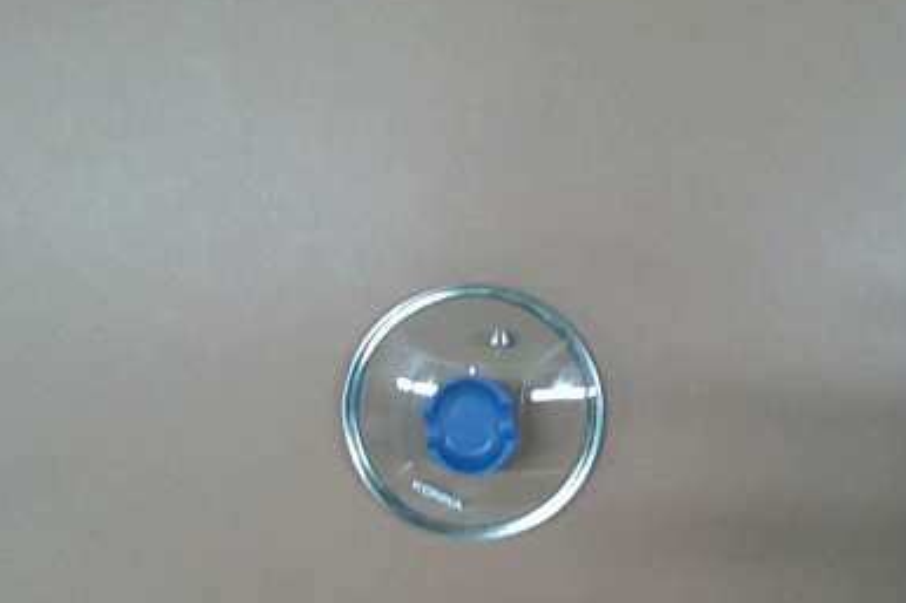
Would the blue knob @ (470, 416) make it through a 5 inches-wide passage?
yes
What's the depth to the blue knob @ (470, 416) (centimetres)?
55.8 centimetres
